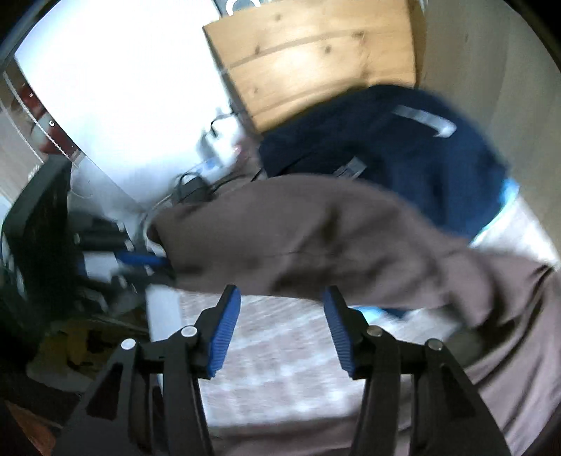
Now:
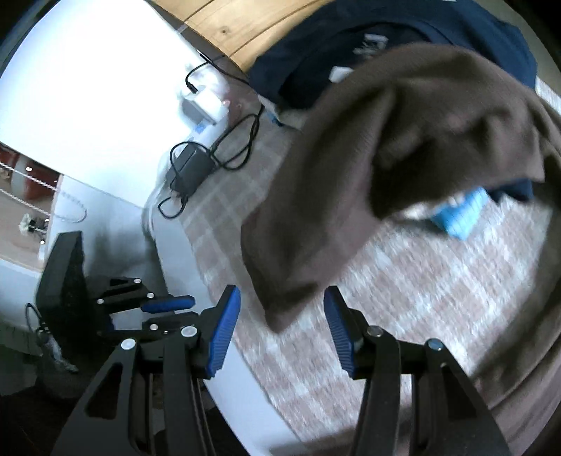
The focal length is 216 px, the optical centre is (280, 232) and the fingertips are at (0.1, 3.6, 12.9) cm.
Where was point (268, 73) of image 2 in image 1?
[274, 152]
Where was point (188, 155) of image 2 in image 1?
[194, 188]
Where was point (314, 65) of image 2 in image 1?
[306, 167]
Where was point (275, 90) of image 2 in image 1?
[273, 174]
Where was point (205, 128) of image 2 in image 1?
[214, 166]
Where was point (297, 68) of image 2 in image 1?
[295, 163]
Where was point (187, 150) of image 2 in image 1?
[194, 182]
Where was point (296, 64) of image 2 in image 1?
[295, 158]
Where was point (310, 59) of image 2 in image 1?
[307, 159]
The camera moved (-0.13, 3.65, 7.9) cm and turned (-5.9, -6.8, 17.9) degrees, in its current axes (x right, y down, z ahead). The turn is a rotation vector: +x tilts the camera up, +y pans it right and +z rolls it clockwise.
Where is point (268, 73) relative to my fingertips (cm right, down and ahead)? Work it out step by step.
In image 1: (274, 152)
Lens distortion: too large to triangulate
Depth by eye ≈ 17.1 cm
Right of the camera ≈ -1.2 cm
Down from the camera ≈ -15.7 cm
Offset = (right, down, depth) − fingertips = (-1.2, -15.7, 17.1) − (0.1, 3.6, 12.9) = (-1.3, -19.3, 4.2) cm
Between the fingers? no
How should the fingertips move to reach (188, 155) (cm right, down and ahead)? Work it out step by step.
In image 1: (194, 188)
Lens distortion: too large to triangulate
Depth by eye ≈ 25.2 cm
Right of the camera ≈ -12.1 cm
Down from the camera ≈ -10.1 cm
Offset = (right, down, depth) − fingertips = (-12.1, -10.1, 25.2) − (0.1, 3.6, 12.9) = (-12.2, -13.7, 12.3) cm
Between the fingers? no
